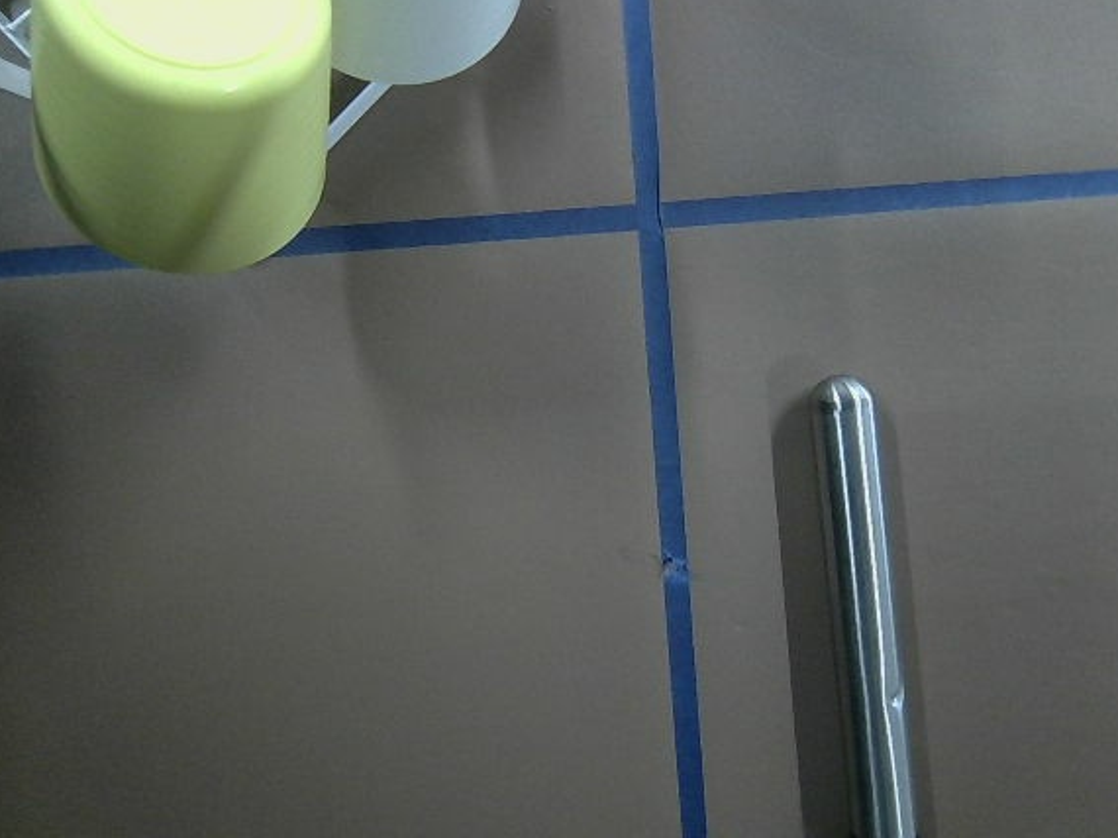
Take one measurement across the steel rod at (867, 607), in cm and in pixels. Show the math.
Real size ≈ 2.1 cm
Edge pixels: (837, 611), (895, 605)
Apparent size = √((895 - 837)² + (611 - 605)²) = 58 px
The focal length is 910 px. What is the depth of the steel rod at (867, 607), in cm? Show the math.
Depth = focal length · real size / apparent size = 910 · 2.1 / 58 = 32.9 cm
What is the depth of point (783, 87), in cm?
33.7
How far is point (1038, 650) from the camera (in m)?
0.352
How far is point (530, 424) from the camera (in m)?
0.341
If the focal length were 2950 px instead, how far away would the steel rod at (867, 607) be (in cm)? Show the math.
Depth = focal length · real size / apparent size = 2950 · 2.1 / 58 = 106.8 cm
